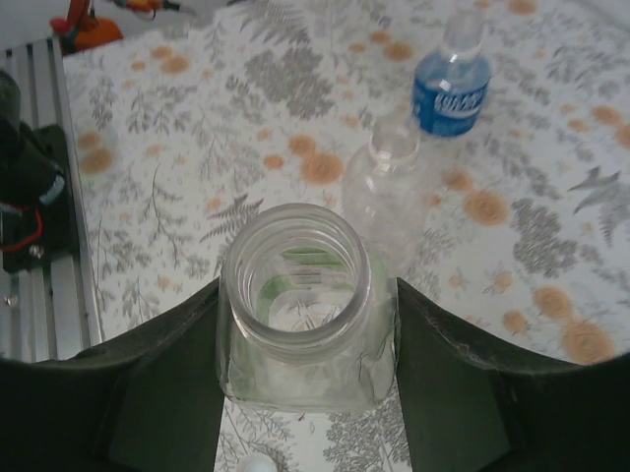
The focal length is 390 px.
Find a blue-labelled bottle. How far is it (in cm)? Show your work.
Location: (454, 76)
Opposite edges: (419, 63), (489, 81)
Size in pixels = sqrt((489 - 419)**2 + (81 - 63)**2) = 72 px
Real size ~ 5.7 cm
Distance from the camera = focal length * real size / size in pixels = 390 * 5.7 / 72 = 30.9 cm
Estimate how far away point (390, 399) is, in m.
0.302
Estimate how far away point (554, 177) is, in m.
0.397
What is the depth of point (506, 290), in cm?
34.0
